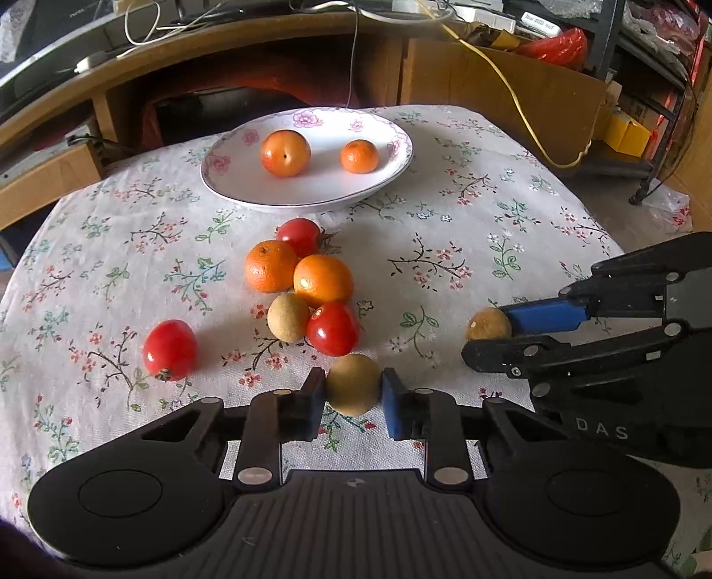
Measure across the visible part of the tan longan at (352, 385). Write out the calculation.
Real size ≈ 2.8 cm
Endpoints: (350, 416), (356, 353)
Size in the image = √((356 - 350)² + (416 - 353)²) = 63 px
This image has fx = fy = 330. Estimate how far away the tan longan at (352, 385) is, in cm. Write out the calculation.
Distance = focal length · real size / size in the image = 330 · 2.8 / 63 = 14.7 cm
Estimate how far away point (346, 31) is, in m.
0.33
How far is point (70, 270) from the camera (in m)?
0.21
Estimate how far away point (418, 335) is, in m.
0.19
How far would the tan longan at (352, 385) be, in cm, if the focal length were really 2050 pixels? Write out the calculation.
Distance = focal length · real size / size in the image = 2050 · 2.8 / 63 = 91.1 cm
